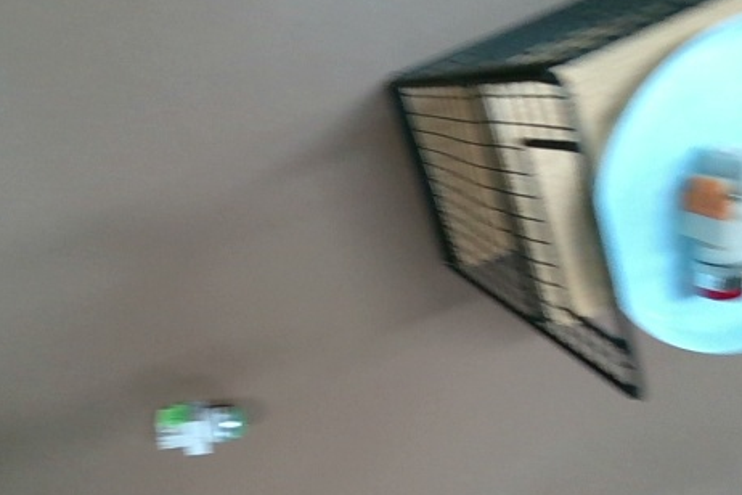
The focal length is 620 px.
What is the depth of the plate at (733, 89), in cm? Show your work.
Physical span ~ 17.4 cm
Edges: (703, 32), (703, 351)
Apparent span = 351 - 32 = 319 px
Depth = focal length * physical span / apparent span = 620 * 17.4 / 319 = 33.8 cm
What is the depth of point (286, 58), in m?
0.442
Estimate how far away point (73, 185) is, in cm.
45.2
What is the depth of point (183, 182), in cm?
46.0
